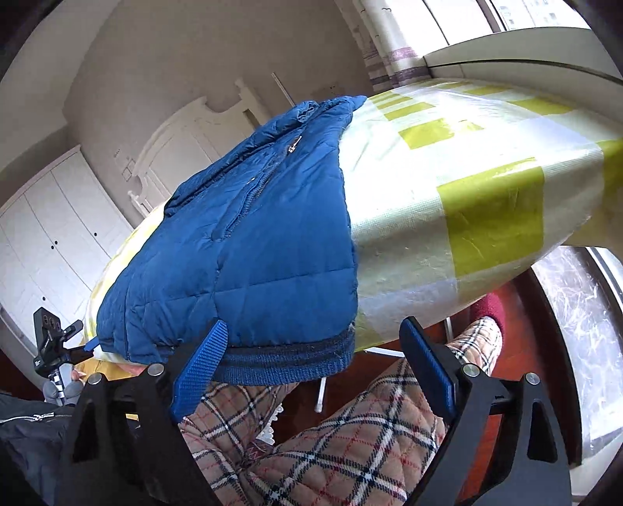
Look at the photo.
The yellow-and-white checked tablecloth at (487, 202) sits 8.4 cm from the camera.
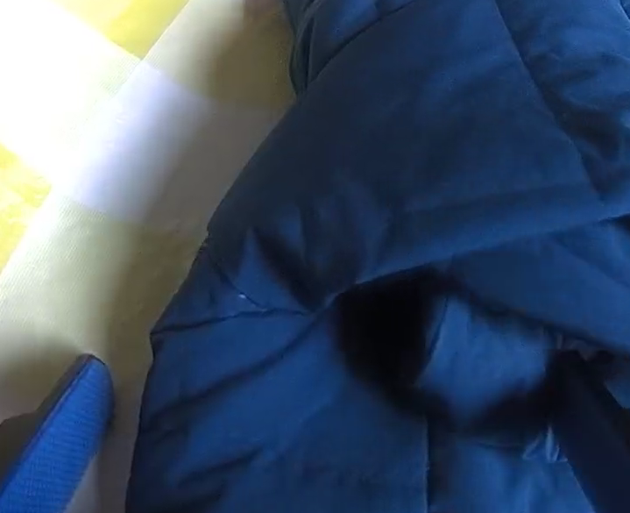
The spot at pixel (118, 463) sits 11.5 cm from the camera.
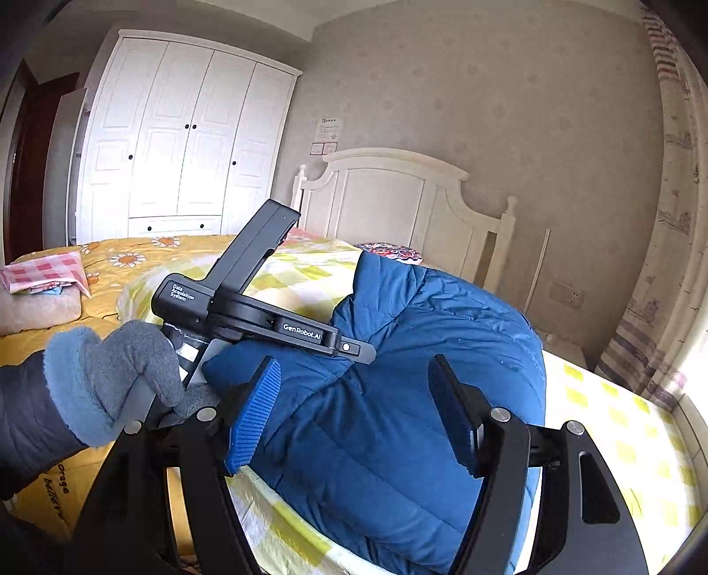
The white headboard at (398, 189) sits 145.6 cm from the camera.
